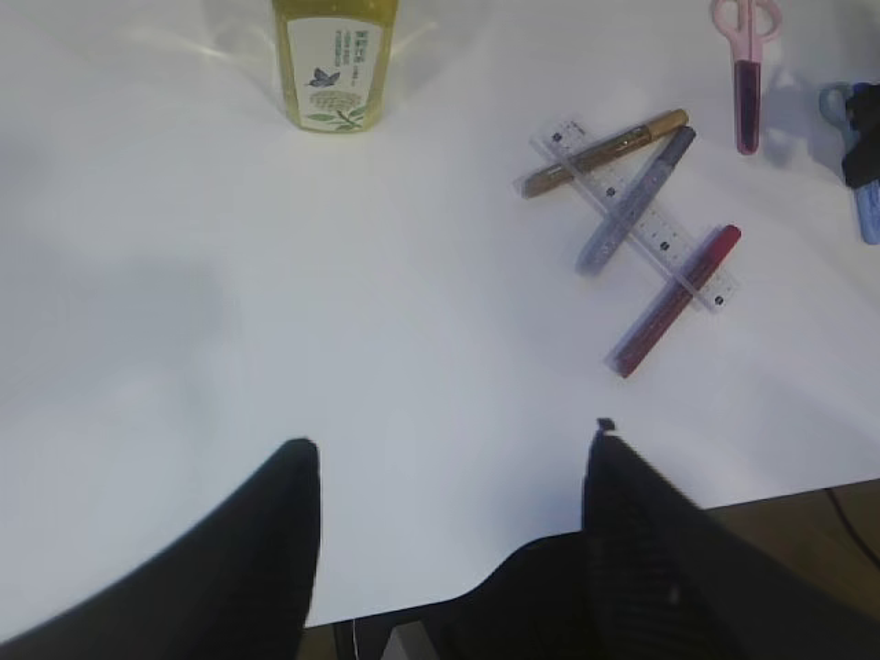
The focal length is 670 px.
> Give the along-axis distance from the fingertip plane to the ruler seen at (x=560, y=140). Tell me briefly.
Roughly 356 millimeters.
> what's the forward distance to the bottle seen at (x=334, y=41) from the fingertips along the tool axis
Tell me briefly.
242 millimeters ahead.
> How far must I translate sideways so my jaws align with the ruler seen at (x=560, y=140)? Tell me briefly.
Roughly 74 millimeters right.
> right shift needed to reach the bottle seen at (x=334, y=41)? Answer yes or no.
no
